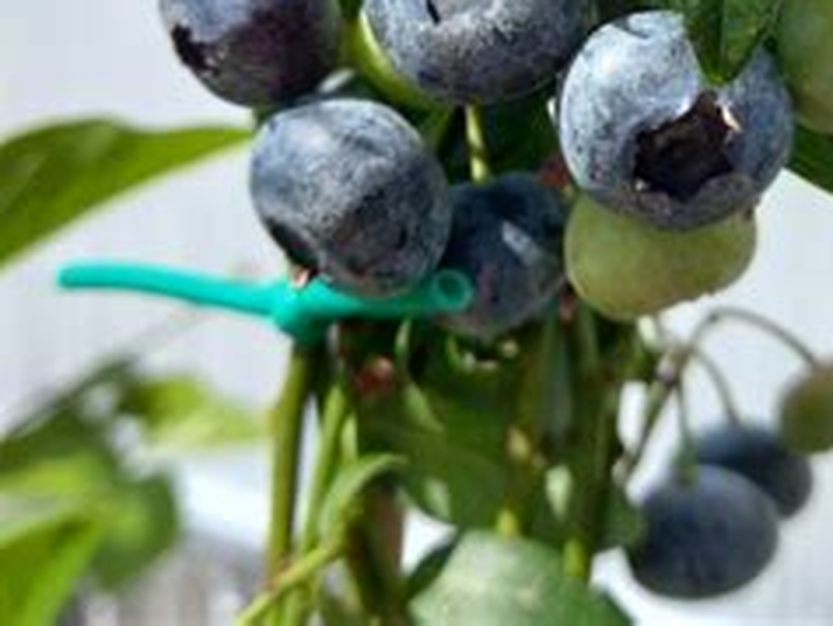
object width the ripe blue blueberry at (670, 127) - 0.016 m
the pale green unripe blueberry at (652, 260) longest dimension - 0.014 m
the ripe blue blueberry at (670, 127) distance to camera - 0.214 m
the pale green unripe blueberry at (652, 260) vs the teal plastic plant clip at (274, 295) farther - the teal plastic plant clip
